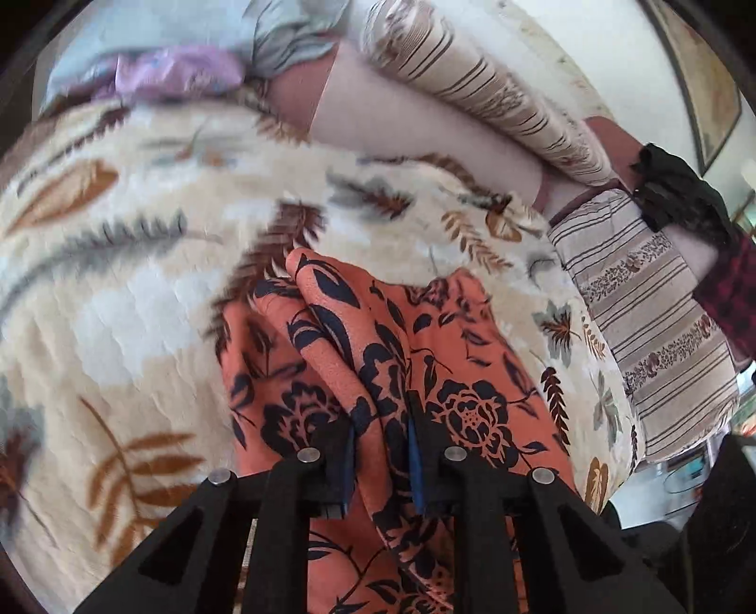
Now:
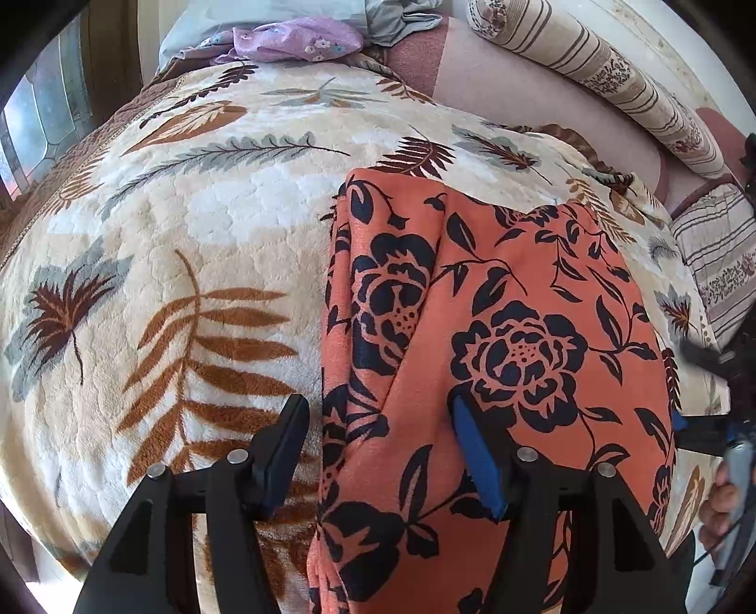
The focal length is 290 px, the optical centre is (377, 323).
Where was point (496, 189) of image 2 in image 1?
[369, 254]
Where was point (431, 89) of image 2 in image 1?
[308, 122]
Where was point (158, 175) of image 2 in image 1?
[37, 282]
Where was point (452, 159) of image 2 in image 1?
[325, 225]
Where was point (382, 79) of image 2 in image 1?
[258, 118]
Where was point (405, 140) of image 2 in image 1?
[278, 207]
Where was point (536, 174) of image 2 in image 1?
[411, 218]
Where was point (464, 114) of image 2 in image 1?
[339, 152]
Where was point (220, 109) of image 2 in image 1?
[93, 175]
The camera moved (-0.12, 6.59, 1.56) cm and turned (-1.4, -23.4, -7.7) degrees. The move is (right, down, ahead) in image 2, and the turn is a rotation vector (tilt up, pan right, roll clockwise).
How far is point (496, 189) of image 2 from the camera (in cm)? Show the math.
Match in image 1: (369, 254)
Lens distortion: too large to triangulate
Estimated depth ~ 26.1 cm
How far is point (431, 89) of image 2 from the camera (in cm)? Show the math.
Match in image 1: (308, 122)
Lens distortion: too large to triangulate
Estimated depth ~ 39.6 cm
